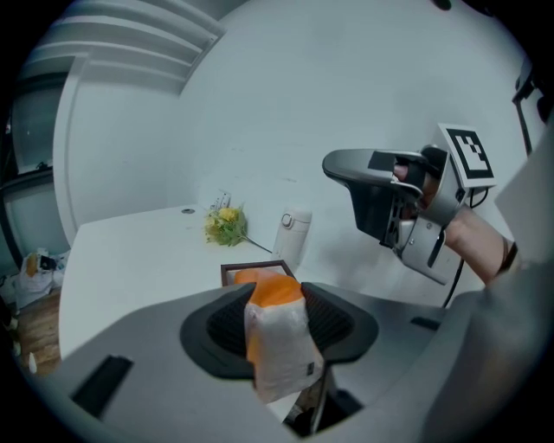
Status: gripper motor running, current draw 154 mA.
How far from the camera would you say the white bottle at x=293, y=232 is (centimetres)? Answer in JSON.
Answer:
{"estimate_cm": 24.8}
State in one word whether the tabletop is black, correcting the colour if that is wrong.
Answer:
White
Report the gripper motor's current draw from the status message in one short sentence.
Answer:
The gripper motor is drawing 154 mA.
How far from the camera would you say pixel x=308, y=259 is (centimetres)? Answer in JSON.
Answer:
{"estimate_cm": 37.7}
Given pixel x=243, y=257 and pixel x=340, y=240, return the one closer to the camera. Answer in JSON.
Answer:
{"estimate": "pixel x=340, y=240"}
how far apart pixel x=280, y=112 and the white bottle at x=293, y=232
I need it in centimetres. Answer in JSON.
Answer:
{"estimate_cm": 36.7}
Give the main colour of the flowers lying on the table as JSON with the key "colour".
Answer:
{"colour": "yellow"}
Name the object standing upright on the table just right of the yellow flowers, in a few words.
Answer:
a white bottle
